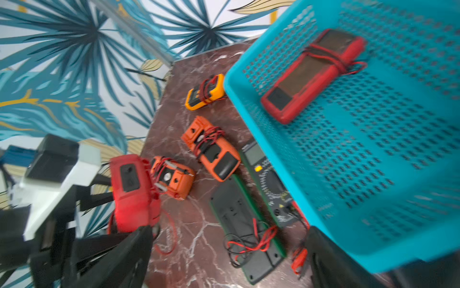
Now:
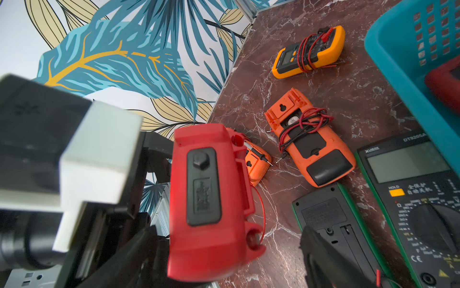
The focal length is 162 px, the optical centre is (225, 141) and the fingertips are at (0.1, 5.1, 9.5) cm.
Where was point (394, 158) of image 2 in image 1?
[255, 148]
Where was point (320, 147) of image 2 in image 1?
[218, 152]
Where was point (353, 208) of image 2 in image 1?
[242, 187]
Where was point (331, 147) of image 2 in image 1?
[224, 150]
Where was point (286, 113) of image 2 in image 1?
[195, 134]
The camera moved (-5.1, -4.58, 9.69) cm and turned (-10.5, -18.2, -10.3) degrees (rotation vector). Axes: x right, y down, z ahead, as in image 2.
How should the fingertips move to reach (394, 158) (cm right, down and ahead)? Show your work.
Match in image 1: (255, 148)
Lens distortion: small
Without the rotation = (255, 148) rotated by (10.5, 18.2, 10.3) degrees = (315, 128)
Shift in x = 315 − 394 = -79 px
Pixels from centre = 315 − 225 = 90 px
Depth = (focal length × move right − pixels from centre × move ahead) ÷ shift = (162 × (-5.1) − 90 × 9.69) ÷ (-79) = (-826.2 − 872.1) ÷ (-79) = -1698.3 ÷ (-79) = 21.5 cm
Right of the camera ≈ 22.6 cm
Down from the camera ≈ 2.0 cm
Offset = (right, down, depth) − fingertips = (22.6, 2.0, 21.5) − (0.1, 5.1, 9.5) = (22.5, -3.1, 12.0) cm
Between the fingers? no
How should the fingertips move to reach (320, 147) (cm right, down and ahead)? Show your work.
Match in image 1: (218, 152)
Lens distortion: small
Without the rotation = (218, 152) rotated by (10.5, 18.2, 10.3) degrees = (271, 125)
Shift in x = 271 − 320 = -49 px
Pixels from centre = 271 − 225 = 46 px
Depth = (focal length × move right − pixels from centre × move ahead) ÷ shift = (162 × (-5.1) − 46 × 9.69) ÷ (-49) = (-826.2 − 445.74) ÷ (-49) = -1271.94 ÷ (-49) = 26.0 cm
Right of the camera ≈ 15.3 cm
Down from the camera ≈ 0.8 cm
Offset = (right, down, depth) − fingertips = (15.3, 0.8, 26.0) − (0.1, 5.1, 9.5) = (15.2, -4.3, 16.5) cm
Between the fingers? no
